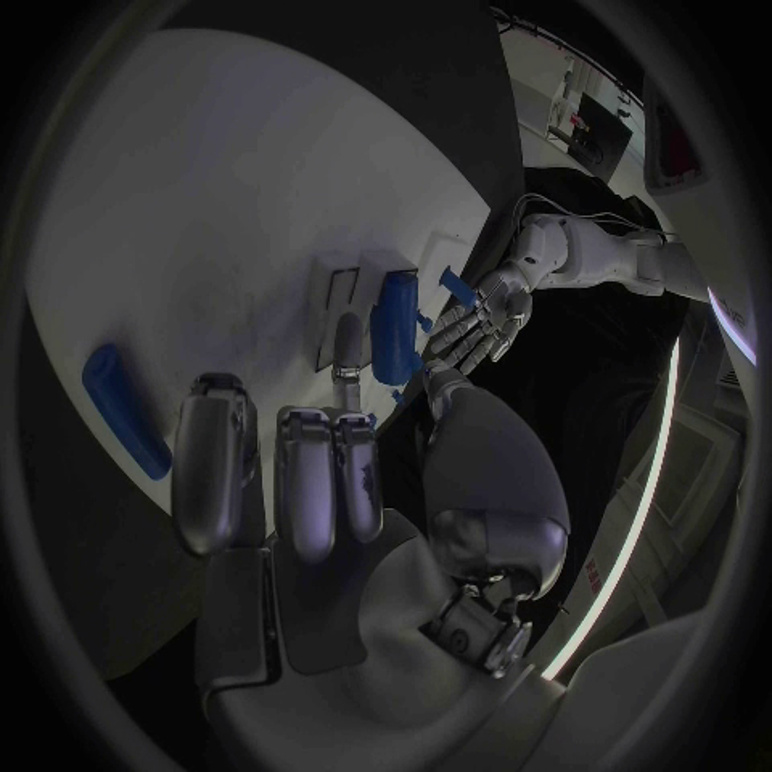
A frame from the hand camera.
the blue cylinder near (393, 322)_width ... 2.9 cm
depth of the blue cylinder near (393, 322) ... 13.0 cm
